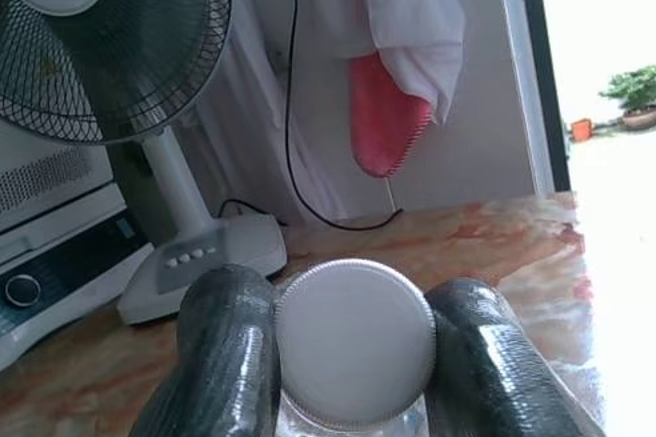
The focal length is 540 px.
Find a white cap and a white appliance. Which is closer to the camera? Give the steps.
White cap: pixel (354, 321), depth ≈ 9.1 cm
White appliance: pixel (10, 235), depth ≈ 77.6 cm
Compare the depths: 9.1 < 77.6
Closer to the camera: white cap
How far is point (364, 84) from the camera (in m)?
0.725
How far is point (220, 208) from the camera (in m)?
0.930
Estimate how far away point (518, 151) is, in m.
0.732
